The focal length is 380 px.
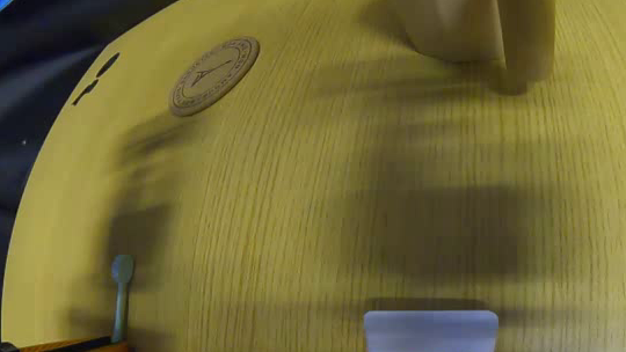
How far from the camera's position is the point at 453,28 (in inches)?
6.62

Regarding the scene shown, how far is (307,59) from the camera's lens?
0.806 ft

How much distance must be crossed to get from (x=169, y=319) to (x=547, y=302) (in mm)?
203

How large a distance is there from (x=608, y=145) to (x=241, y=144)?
199 mm

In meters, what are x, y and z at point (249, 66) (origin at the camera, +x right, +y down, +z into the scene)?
(-0.052, -0.096, 0.276)

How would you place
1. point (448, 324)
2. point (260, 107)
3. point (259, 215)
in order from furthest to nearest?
point (260, 107) > point (259, 215) > point (448, 324)

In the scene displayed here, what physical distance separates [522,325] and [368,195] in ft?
0.308

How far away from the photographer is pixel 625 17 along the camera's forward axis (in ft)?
0.504

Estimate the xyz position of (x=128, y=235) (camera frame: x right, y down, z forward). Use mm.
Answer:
(-142, 39, 258)

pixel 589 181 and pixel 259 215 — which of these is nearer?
pixel 589 181

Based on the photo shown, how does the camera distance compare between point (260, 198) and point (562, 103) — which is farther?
point (260, 198)

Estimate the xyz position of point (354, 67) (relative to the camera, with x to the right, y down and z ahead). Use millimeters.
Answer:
(20, -75, 220)

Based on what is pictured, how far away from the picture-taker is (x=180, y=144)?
271 millimetres

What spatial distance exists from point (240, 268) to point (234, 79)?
0.538ft

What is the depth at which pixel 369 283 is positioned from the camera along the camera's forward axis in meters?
0.150

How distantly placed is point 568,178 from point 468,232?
0.051m

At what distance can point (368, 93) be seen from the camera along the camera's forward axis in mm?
203

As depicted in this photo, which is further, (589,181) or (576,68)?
(576,68)

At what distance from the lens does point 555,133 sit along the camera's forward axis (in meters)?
0.142

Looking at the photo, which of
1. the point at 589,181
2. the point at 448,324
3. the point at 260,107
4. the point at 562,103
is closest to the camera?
the point at 448,324

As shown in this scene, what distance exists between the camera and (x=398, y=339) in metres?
0.098

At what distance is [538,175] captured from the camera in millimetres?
136

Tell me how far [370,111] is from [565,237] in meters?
0.120
